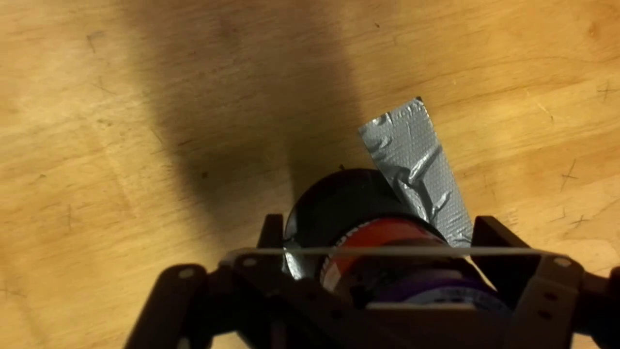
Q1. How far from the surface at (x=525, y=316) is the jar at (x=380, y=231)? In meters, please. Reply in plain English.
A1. Straight-line distance, the jar at (x=380, y=231) to the surface at (x=525, y=316): 0.085 metres.

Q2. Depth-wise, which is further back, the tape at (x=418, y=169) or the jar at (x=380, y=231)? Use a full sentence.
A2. From the camera's viewpoint, the farther of the tape at (x=418, y=169) and the jar at (x=380, y=231) is the tape.

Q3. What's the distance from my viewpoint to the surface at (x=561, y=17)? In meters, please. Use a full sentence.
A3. The distance from the camera to the surface at (x=561, y=17) comes out to 0.238 metres.

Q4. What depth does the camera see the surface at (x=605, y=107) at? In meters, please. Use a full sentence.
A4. Along the camera's viewing axis, the surface at (x=605, y=107) is 0.256 metres out.

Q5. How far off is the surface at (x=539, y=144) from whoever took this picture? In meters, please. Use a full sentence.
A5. The photo places the surface at (x=539, y=144) at a depth of 0.257 metres.

